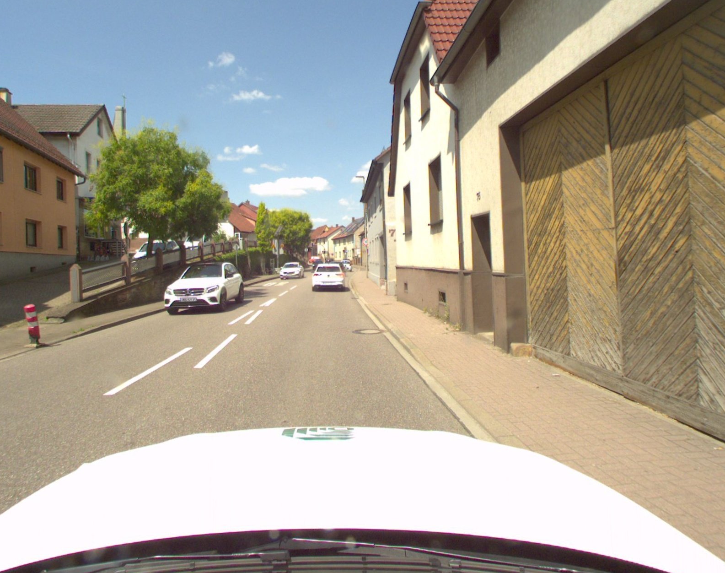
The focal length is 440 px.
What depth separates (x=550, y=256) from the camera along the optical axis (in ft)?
20.6

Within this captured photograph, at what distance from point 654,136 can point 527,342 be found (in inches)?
137

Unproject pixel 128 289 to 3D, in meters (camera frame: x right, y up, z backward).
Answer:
(-8.47, -0.13, -15.14)

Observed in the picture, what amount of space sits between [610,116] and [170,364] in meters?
6.52

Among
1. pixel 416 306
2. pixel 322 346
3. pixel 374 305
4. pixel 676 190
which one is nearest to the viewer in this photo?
pixel 676 190

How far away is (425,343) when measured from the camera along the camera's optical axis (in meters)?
7.95

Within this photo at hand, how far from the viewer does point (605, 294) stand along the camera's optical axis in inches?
208

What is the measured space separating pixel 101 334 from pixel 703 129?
11017mm

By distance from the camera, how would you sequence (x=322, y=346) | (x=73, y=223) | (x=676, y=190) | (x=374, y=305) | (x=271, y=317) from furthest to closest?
(x=73, y=223)
(x=374, y=305)
(x=271, y=317)
(x=322, y=346)
(x=676, y=190)

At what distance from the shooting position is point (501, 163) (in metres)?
6.93

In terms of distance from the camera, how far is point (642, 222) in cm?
461

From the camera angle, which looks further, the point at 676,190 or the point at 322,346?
the point at 322,346

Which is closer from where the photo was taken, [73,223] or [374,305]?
[374,305]

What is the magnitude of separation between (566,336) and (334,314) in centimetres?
800

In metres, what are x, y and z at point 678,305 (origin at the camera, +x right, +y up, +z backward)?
(2.73, -0.15, -4.27)

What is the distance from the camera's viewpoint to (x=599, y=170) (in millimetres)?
5172

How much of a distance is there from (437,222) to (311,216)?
53.5 meters

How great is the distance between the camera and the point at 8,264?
55.5 ft

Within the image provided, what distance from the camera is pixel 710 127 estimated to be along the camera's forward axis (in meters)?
3.79

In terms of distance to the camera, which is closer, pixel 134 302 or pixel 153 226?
pixel 134 302

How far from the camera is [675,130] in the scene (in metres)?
4.12

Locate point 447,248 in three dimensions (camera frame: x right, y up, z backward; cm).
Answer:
(179, 84, -993)

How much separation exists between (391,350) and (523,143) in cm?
382
